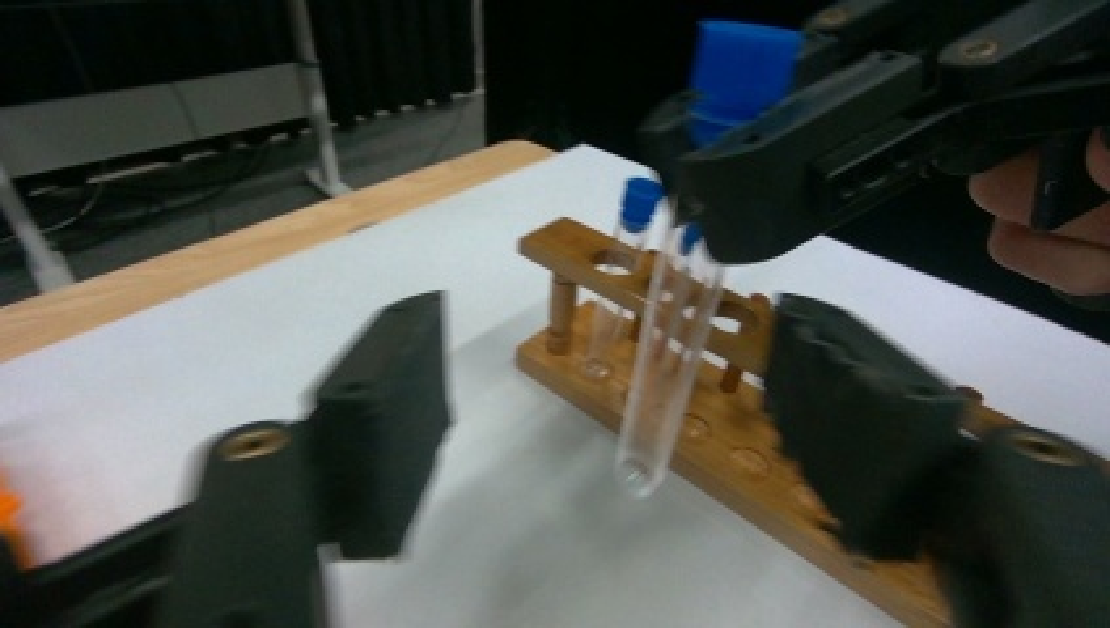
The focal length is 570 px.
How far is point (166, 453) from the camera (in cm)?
26.9
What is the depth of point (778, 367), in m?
0.094
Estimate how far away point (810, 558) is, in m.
0.242
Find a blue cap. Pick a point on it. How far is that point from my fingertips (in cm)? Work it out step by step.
Where the fingertips would meet: at (603, 352), depth ≈ 11.4 cm
Blue cap: at (744, 56), depth ≈ 9.9 cm
Ahead = object depth − fingertip depth = 9.9 − 11.4 = -1.5 cm
Right of the fingertips ≈ 2.3 cm
Down from the fingertips ≈ -5.3 cm
Total distance = √(ahead² + right² + down²) = √((-1.5)² + 2.3² + (-5.3)²) = 6.0 cm
